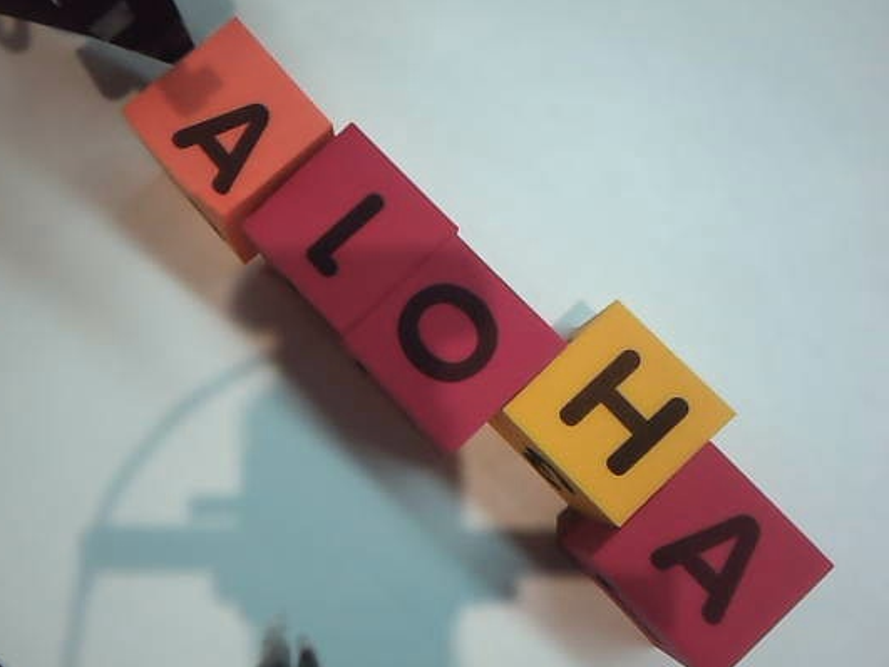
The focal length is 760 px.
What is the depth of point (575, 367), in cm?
23.4
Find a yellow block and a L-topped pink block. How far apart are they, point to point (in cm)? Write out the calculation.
Yellow block: at (615, 414), depth: about 23.2 cm
L-topped pink block: at (347, 228), depth: about 24.2 cm
Difference in the image plane: about 10.0 cm
Depth difference = 24.2 - 23.2 = 1.0 cm
Total distance = sqrt(difference in the image plane^2 + depth difference^2) = sqrt(10.0^2 + 1.0^2) = 10.0 cm
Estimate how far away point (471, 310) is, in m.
0.24
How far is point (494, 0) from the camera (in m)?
0.30
